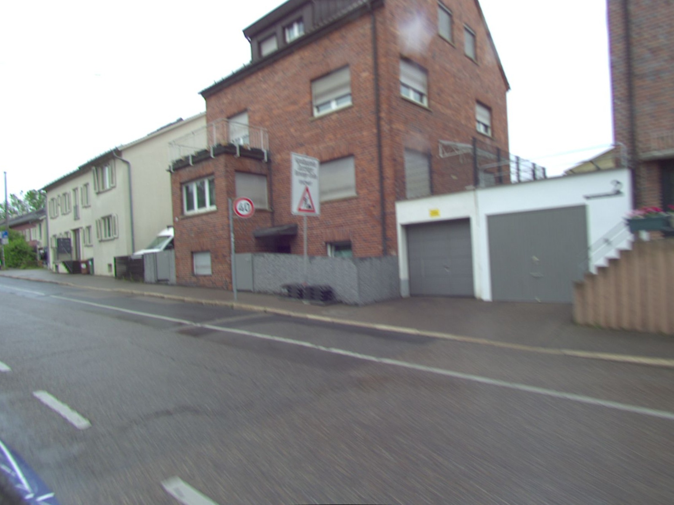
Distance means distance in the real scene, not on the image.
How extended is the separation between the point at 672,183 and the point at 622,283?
3.28 meters

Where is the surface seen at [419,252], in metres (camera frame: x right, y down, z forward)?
(2.43, 0.01, 12.36)

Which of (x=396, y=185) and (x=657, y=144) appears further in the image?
(x=396, y=185)

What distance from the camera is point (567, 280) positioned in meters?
9.40

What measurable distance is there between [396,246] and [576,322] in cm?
569

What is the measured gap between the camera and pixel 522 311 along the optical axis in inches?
353

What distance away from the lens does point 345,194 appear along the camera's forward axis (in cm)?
1389

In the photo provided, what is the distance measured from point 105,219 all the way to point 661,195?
81.8ft

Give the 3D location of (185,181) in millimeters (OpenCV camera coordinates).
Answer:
(-6003, -2748, 16817)

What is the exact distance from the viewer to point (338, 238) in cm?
1394

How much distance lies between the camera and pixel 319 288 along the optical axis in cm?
1124

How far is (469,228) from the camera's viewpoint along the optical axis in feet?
36.9

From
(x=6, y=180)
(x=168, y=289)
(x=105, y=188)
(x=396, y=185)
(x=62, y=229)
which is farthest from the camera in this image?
(x=6, y=180)

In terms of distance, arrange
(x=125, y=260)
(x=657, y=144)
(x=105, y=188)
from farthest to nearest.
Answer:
(x=105, y=188) → (x=125, y=260) → (x=657, y=144)

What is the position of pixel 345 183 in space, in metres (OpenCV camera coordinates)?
(0.28, -2.21, 13.82)

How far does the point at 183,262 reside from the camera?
16.8 m

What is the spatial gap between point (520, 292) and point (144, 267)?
632 inches

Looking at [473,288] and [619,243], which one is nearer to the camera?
[619,243]

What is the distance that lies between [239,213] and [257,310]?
5.18 m

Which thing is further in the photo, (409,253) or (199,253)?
(199,253)

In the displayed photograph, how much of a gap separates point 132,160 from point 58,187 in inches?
594

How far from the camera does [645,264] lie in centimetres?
680

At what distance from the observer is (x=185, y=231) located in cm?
1656
